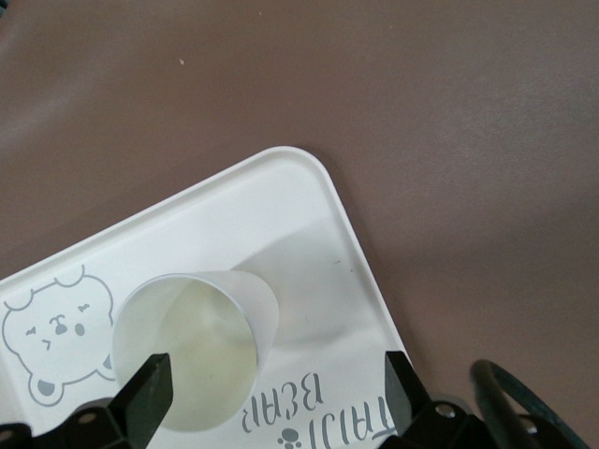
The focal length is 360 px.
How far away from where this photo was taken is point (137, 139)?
26.4 cm

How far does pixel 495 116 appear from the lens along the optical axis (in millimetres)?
223

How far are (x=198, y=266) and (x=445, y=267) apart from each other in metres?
0.166

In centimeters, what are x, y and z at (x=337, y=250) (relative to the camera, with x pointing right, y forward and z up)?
(2.3, 23.9, -1.6)

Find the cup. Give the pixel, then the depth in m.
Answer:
(196, 350), 0.230 m

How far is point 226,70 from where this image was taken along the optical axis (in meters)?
0.251

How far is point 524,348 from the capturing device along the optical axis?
0.731 feet

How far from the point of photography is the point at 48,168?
0.277 metres

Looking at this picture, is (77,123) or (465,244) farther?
(77,123)

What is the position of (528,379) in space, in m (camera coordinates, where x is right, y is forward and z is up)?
(0.141, 0.223, -0.095)

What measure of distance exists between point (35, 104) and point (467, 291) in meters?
0.343

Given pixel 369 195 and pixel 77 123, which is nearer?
pixel 369 195

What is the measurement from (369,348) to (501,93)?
0.181 m

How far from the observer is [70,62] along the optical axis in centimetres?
27.1

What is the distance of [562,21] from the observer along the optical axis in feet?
0.706

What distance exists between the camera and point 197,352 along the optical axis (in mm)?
229

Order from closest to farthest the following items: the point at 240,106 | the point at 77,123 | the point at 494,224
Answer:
the point at 494,224 → the point at 240,106 → the point at 77,123

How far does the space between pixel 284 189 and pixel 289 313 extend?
0.276 feet
